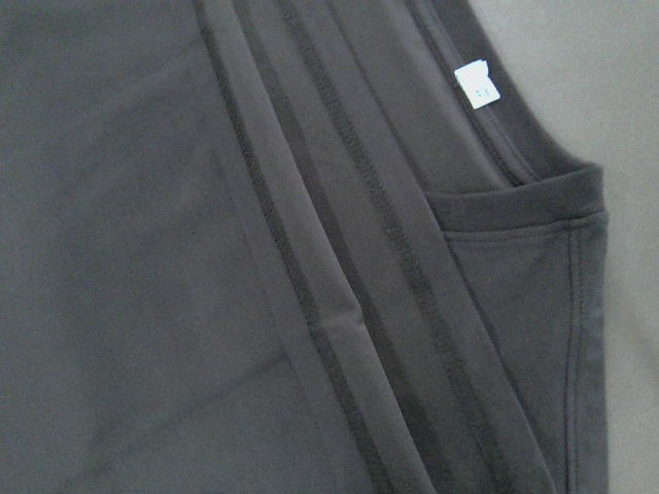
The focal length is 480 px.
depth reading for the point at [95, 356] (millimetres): 231
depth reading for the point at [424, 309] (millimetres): 201
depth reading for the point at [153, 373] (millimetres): 224
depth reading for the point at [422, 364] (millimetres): 200
